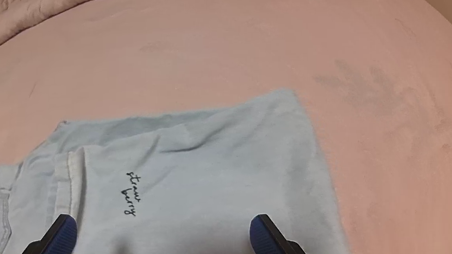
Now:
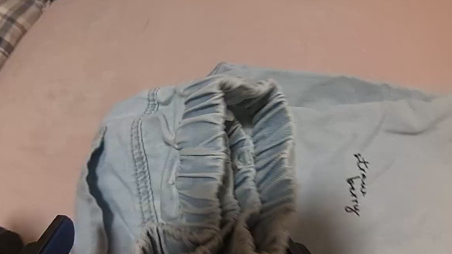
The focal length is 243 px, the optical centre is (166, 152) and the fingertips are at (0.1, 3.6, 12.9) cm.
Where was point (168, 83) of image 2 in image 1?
[35, 139]
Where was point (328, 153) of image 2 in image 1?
[110, 175]
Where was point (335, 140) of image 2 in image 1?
[116, 165]
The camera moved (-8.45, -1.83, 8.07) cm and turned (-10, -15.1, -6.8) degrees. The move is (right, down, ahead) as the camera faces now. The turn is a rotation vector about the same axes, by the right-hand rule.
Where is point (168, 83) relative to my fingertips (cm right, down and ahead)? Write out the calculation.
Match in image 1: (35, 139)
Lens distortion: too large to triangulate
Depth by eye: about 21.6 cm
Right of the camera: about 0.2 cm
Down from the camera: about -6.3 cm
Offset = (right, down, depth) - fingertips = (0.2, -6.3, 21.6) - (0.1, 3.6, 12.9) = (0.1, -9.9, 8.7) cm
Between the fingers? no
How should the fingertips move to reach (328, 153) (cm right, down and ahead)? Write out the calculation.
Match in image 1: (110, 175)
Lens distortion: too large to triangulate
Depth by eye: about 11.4 cm
Right of the camera: about 9.1 cm
Down from the camera: about 0.1 cm
Offset = (right, down, depth) - fingertips = (9.1, 0.1, 11.4) - (0.1, 3.6, 12.9) = (9.0, -3.5, -1.5) cm
Between the fingers? no
